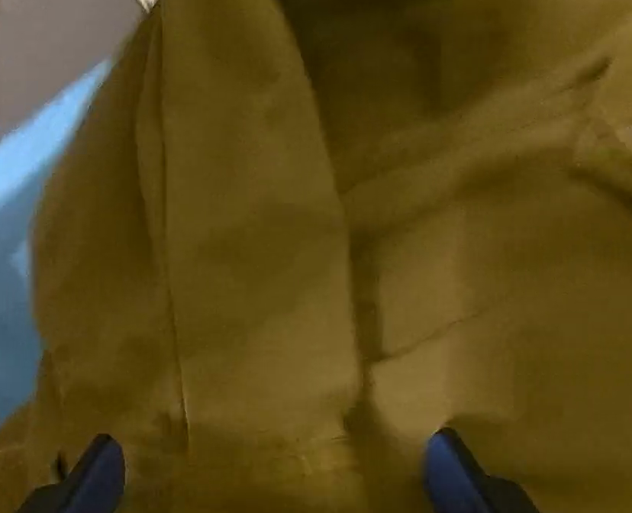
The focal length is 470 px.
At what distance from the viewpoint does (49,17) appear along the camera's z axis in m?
1.112

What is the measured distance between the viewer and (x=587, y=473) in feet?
0.283

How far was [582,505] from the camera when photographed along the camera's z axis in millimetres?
83

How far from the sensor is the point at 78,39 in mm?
1218

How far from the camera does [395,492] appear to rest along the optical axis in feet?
0.314

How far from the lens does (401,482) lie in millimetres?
97

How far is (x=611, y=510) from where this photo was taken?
8.1cm

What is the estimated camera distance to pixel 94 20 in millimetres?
1209
